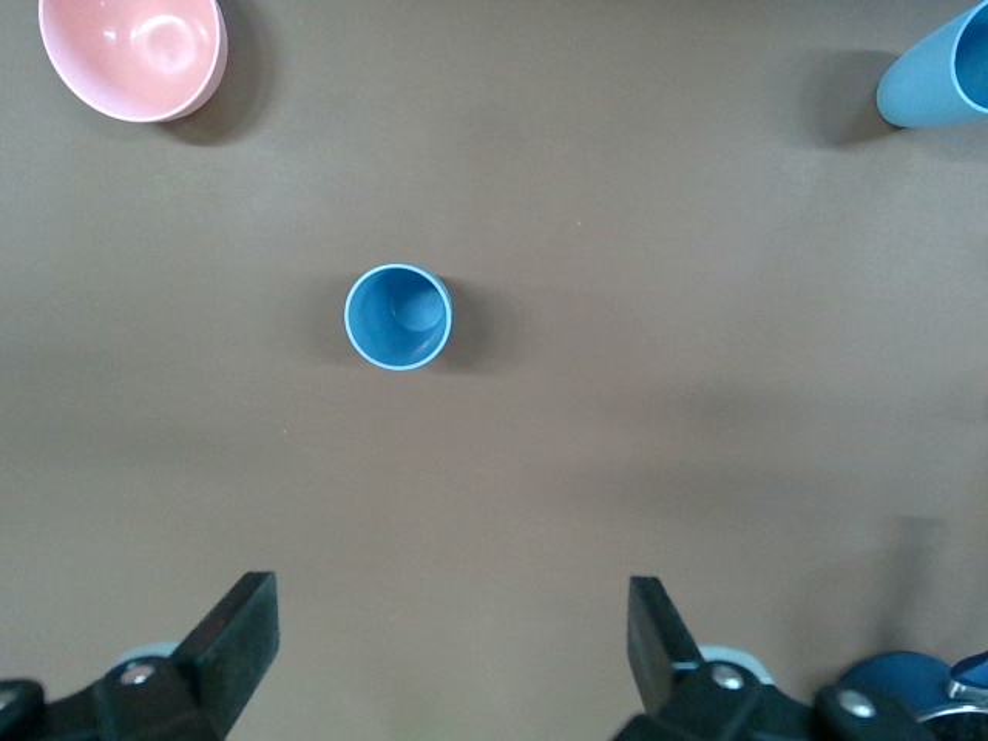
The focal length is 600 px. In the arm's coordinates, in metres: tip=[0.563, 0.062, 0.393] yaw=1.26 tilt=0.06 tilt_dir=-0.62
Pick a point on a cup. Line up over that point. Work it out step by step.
Cup: at (399, 307)
Going straight down, the gripper lands at: (489, 362)
Offset right in the image ~ -0.081 m
Offset up in the image ~ 0.053 m
Image right, in the arm's axes = (cos(yaw), sin(yaw)) = (cos(1.26), sin(1.26)) = (0.306, 0.952)
Image up, in the arm's axes = (-sin(yaw), cos(yaw)) = (-0.952, 0.306)
Move = offset right * image right + offset up * image up = -0.081 * (0.306, 0.952) + 0.053 * (-0.952, 0.306) = (-0.075, -0.061) m
New position = tip + move = (0.563, 0.062) + (-0.075, -0.061) = (0.488, 0.001) m
Distance to move = sqrt((-0.075)**2 + (-0.061)**2) = 0.097 m
Lined up before moving (within 0.02 m)? 0.097 >= 0.02, so no
